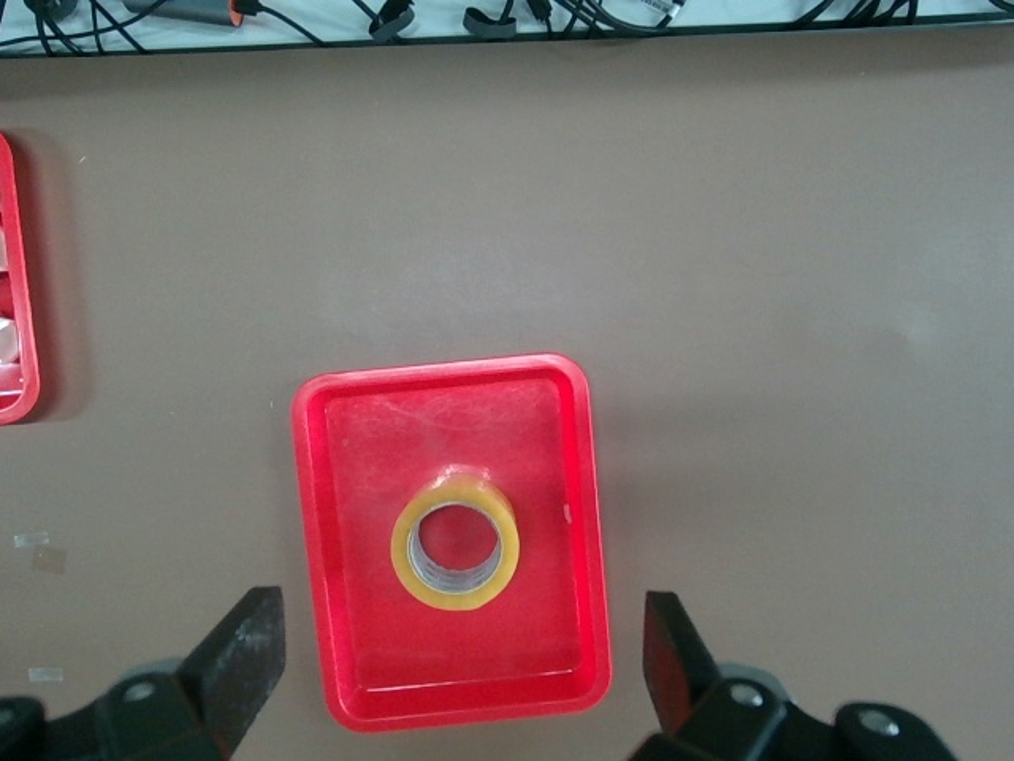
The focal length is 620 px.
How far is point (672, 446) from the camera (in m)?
0.583
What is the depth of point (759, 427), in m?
0.583
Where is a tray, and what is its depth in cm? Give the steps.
Pixel: (460, 674)
Opposite edges: (436, 365), (472, 721)
Size in pixels = √((472 - 436)² + (721 - 365)²) = 358 px
Actual size ≈ 33.1 cm
Depth = focal length × actual size / size in pixels = 620 × 33.1 / 358 = 57.3 cm
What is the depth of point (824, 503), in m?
0.589
